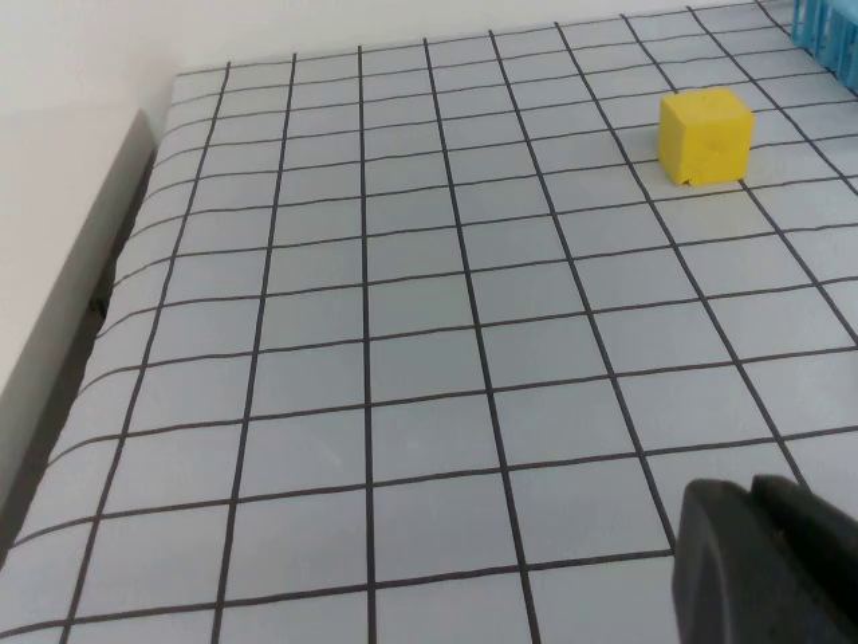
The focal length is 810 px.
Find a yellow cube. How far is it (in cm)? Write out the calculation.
Position in the image: (707, 134)
Opposite edges: (705, 89), (705, 184)
Size in pixels = 184 - 89 = 95 px
True size: about 5.1 cm
Depth = focal length * true size / size in pixels = 810 * 5.1 / 95 = 43.5 cm
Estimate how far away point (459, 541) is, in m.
0.284
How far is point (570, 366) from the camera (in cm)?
34.6
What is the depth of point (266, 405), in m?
0.345
